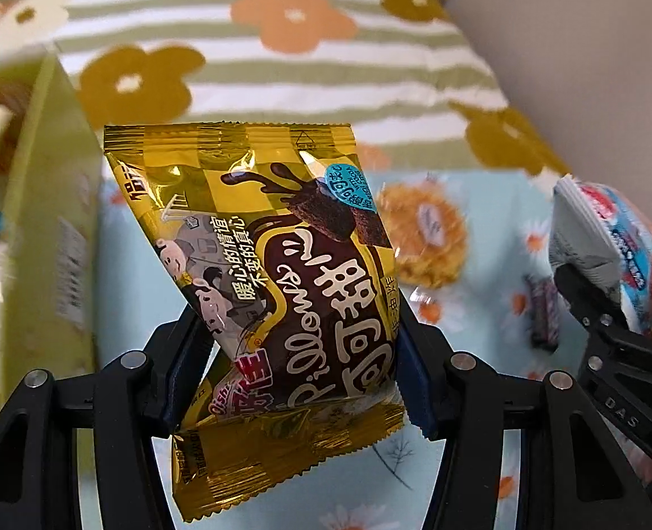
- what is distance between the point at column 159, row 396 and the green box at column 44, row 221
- ~128 millimeters.
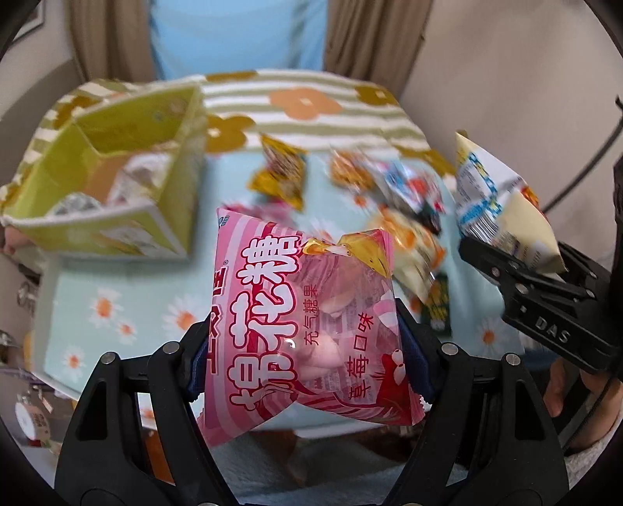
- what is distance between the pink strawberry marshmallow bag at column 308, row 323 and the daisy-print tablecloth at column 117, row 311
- ~298 millimeters.
